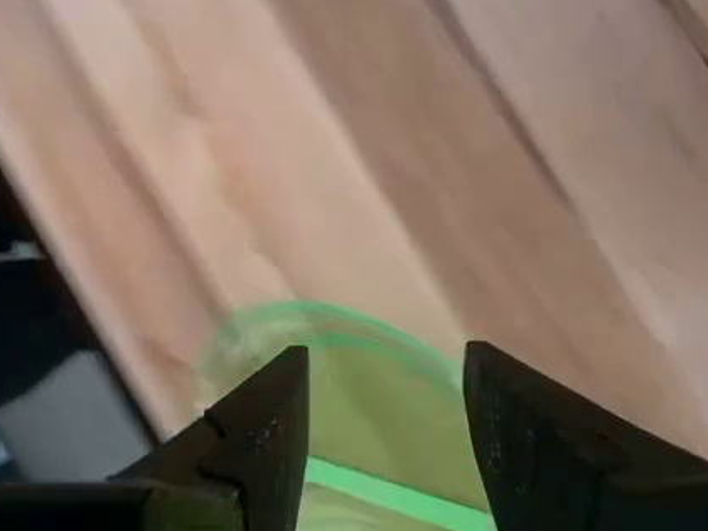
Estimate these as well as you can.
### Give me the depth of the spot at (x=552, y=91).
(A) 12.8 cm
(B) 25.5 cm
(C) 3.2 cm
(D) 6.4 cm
(A) 12.8 cm

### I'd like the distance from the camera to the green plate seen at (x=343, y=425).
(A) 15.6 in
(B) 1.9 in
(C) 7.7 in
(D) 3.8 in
(C) 7.7 in

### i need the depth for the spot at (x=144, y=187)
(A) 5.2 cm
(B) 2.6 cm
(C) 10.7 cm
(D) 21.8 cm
(D) 21.8 cm

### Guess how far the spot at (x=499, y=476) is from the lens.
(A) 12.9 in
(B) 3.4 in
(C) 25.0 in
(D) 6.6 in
(B) 3.4 in

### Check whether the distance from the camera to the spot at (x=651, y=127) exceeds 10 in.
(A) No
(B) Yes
(A) No

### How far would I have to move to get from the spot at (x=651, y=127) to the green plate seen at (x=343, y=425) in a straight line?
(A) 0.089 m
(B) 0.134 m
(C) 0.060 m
(B) 0.134 m

